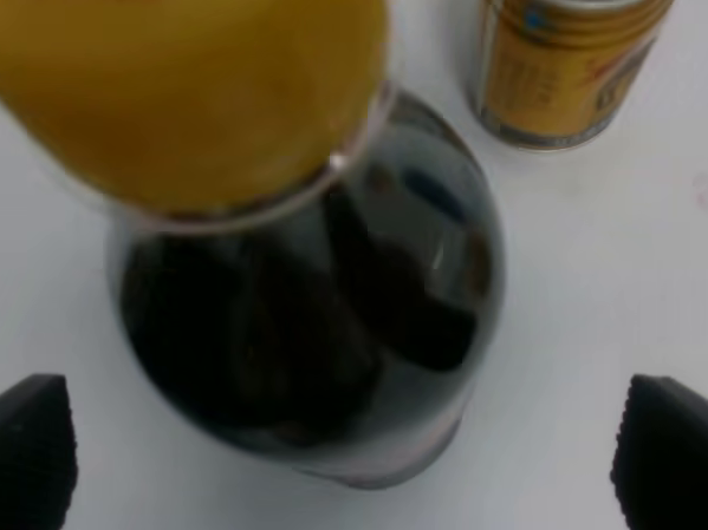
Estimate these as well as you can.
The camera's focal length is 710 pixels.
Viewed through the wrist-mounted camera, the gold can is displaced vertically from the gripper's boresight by 2.1 in up.
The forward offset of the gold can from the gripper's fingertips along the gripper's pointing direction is 5.2 in.
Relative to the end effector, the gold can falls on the right.
